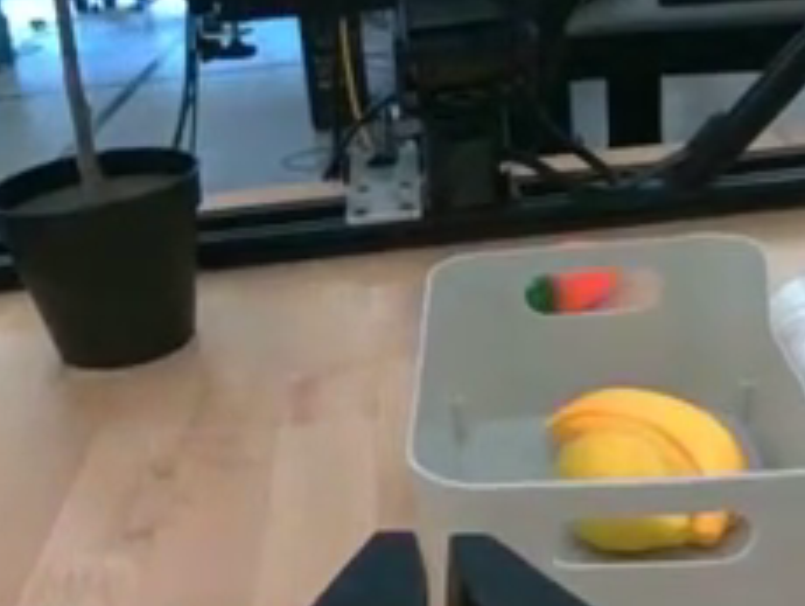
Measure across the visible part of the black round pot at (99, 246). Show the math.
Actual size: about 9.8 cm
Edge pixels: (12, 257), (194, 257)
Apparent size = 194 - 12 = 182 px
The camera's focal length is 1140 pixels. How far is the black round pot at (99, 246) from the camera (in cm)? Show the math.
Depth = focal length * actual size / apparent size = 1140 * 9.8 / 182 = 61.4 cm
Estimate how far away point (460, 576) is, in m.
0.095
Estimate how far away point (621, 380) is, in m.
0.493
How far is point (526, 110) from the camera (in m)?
0.722
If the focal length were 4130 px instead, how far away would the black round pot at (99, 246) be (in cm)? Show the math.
Depth = focal length * actual size / apparent size = 4130 * 9.8 / 182 = 222.4 cm
